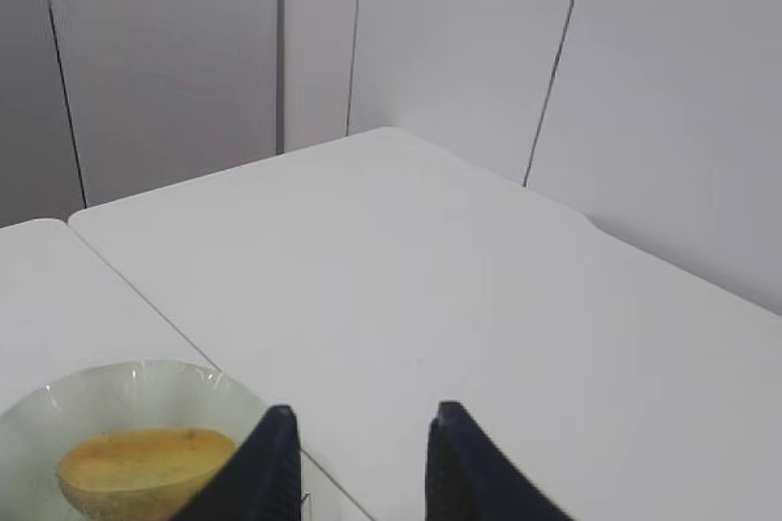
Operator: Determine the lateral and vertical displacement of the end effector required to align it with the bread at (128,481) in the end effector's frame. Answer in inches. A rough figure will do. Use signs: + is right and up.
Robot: [-6, -9]
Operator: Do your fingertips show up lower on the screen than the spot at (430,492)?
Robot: no
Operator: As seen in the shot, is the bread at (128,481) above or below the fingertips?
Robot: below
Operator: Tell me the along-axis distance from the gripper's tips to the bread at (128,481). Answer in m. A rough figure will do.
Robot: 0.25
